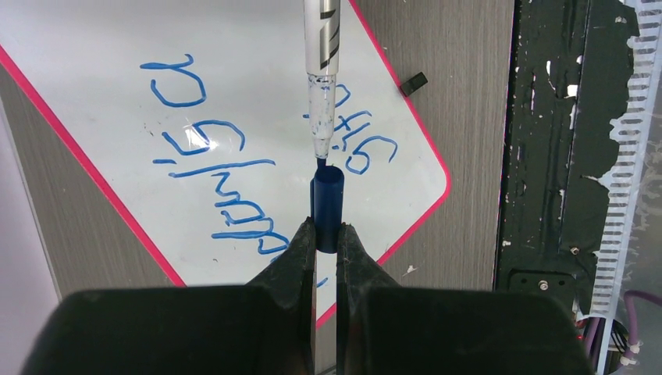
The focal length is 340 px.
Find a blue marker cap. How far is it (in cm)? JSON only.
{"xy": [327, 183], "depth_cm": 11.9}
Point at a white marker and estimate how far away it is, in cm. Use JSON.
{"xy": [318, 42], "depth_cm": 9.4}
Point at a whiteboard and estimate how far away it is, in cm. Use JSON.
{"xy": [164, 83], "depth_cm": 24.5}
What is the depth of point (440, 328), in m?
0.031
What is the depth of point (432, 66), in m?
0.366
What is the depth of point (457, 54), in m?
0.358
